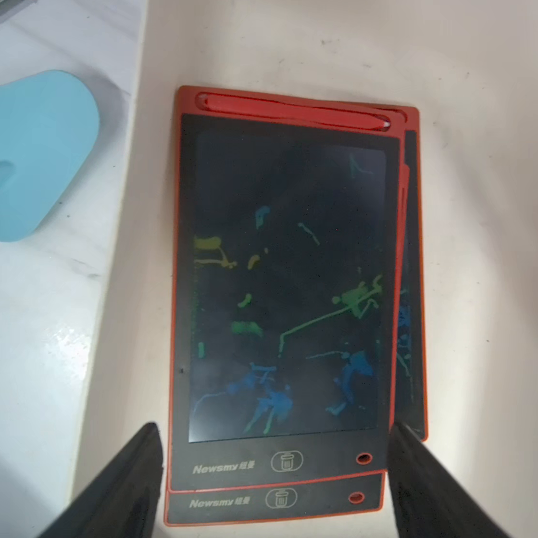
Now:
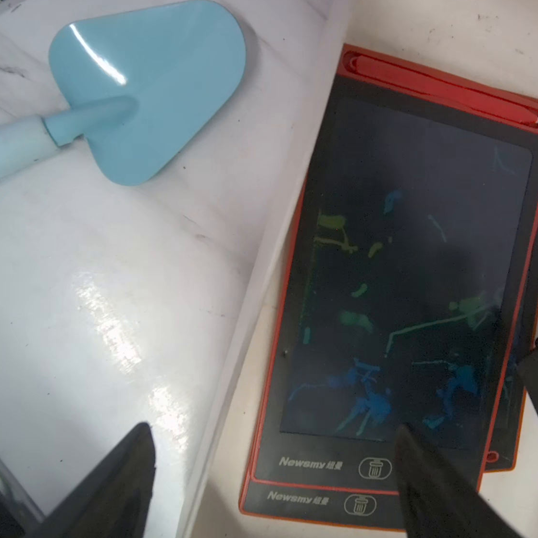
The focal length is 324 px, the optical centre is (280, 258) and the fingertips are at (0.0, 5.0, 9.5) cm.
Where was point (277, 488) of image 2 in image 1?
[197, 496]
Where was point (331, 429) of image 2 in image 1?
[239, 431]
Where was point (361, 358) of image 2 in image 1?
[256, 361]
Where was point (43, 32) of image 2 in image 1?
out of view
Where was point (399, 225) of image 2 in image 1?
[272, 236]
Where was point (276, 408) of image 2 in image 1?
[183, 422]
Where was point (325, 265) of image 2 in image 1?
[208, 283]
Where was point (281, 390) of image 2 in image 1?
[185, 404]
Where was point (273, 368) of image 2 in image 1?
[173, 385]
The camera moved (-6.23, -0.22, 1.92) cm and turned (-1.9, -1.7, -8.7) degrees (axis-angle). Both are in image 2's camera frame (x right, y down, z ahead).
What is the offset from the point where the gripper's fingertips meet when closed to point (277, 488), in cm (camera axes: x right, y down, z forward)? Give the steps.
Same point in image 1: (197, 496)
Lens distortion: small
Without the rotation = (197, 496) rotated by (1.9, 1.7, 8.7) degrees = (176, 464)
Disparity in x = 176 - 277 = -101 px
Pixels from centre = 176 - 280 = -104 px
Depth = (focal length * move right - pixels from centre * move ahead) / disparity = (324 * (-6.23) - (-104) * 1.92) / (-101) = (-2018.52 - (-199.68)) / (-101) = -1818.84 / (-101) = 18.0 cm
Right of the camera ≈ -0.2 cm
Down from the camera ≈ 12.0 cm
Offset = (right, down, depth) - fingertips = (-0.2, 12.0, 18.0) - (0.0, 5.0, 9.5) = (-0.2, 7.0, 8.5) cm
Would closing now pinch that exact spot? no
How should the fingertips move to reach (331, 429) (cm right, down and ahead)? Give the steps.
Same point in image 1: (239, 431)
Lens distortion: small
Without the rotation = (239, 431) rotated by (1.9, 1.7, 8.7) degrees = (225, 410)
Disparity in x = 225 - 331 = -106 px
Pixels from centre = 225 - 280 = -55 px
Depth = (focal length * move right - pixels from centre * move ahead) / disparity = (324 * (-6.23) - (-55) * 1.92) / (-106) = (-2018.52 - (-105.6)) / (-106) = -1912.92 / (-106) = 18.0 cm
Right of the camera ≈ 2.9 cm
Down from the camera ≈ 8.9 cm
Offset = (right, down, depth) - fingertips = (2.9, 8.9, 18.0) - (0.0, 5.0, 9.5) = (2.9, 3.9, 8.5) cm
Would closing now pinch that exact spot? no
